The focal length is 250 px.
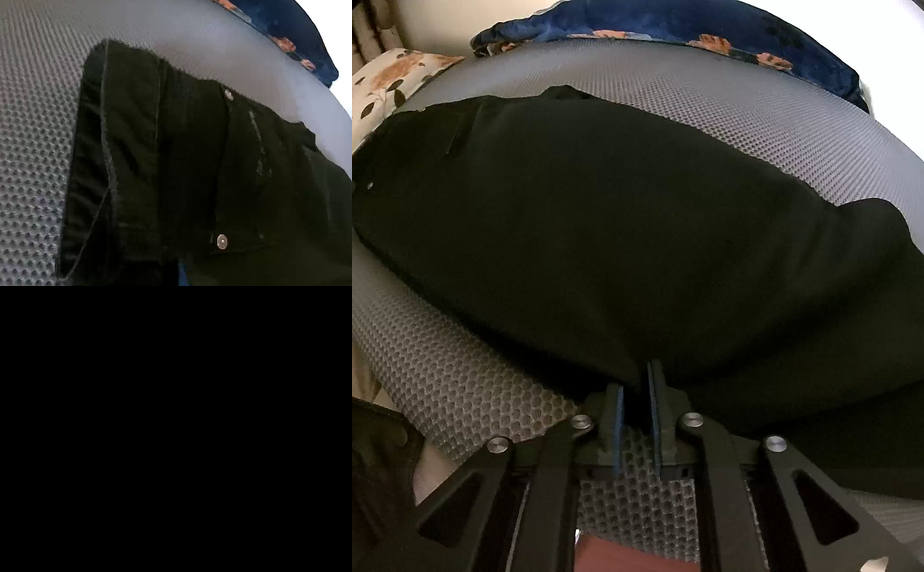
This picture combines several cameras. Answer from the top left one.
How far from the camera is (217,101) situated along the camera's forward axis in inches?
6.98

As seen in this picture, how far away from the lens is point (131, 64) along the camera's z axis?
141 mm

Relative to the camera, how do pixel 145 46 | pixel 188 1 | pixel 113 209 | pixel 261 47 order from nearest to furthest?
pixel 113 209
pixel 145 46
pixel 188 1
pixel 261 47

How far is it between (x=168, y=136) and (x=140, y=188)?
0.043 meters

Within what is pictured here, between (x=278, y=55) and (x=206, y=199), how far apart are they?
465 millimetres

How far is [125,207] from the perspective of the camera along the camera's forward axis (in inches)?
4.12

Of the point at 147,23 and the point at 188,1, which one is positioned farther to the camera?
the point at 188,1

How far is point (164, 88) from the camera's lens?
152 millimetres

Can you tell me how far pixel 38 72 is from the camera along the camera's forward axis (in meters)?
0.175

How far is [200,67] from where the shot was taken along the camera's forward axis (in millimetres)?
291

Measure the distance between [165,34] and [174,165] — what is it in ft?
0.688

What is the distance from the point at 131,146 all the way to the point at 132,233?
0.137 feet

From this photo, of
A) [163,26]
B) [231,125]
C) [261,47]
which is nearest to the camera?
[231,125]

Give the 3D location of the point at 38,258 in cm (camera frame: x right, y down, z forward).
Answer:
(-7.9, 6.5, 11.6)

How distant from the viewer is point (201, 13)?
1.253 feet

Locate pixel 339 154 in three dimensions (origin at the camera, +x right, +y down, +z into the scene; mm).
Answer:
(367, 4, 471)

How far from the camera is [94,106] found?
14.5 cm

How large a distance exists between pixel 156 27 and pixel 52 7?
0.126 m

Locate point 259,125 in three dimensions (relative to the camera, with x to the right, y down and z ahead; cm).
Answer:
(6.8, -1.6, 19.6)

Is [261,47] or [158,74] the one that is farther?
[261,47]

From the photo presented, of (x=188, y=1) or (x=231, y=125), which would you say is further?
(x=188, y=1)

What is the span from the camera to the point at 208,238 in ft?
0.483

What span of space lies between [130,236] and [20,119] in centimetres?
11.8
